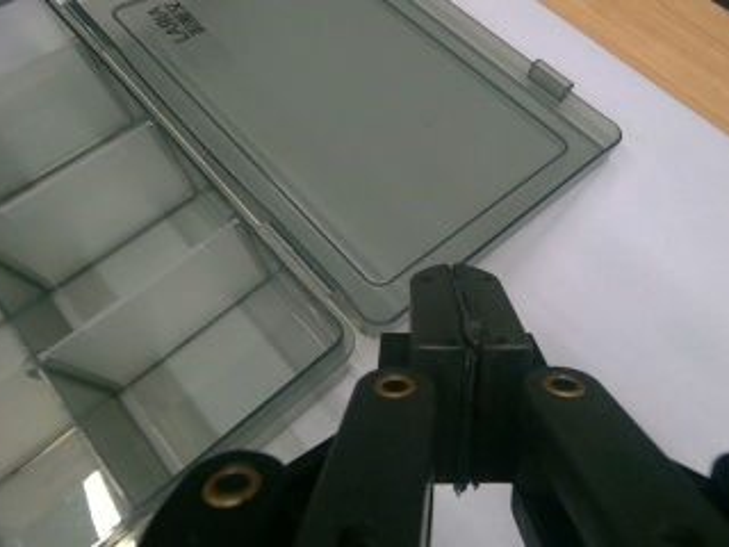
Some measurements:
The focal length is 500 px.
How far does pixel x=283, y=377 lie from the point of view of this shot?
That's 17 cm.
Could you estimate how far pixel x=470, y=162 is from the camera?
It's 20 cm away.
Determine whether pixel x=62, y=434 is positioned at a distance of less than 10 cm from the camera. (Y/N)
N
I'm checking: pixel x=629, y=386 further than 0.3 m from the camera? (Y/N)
N
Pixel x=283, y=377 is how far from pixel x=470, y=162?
Somewhere around 11 cm.
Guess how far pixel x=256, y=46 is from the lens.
Maybe 23 cm.
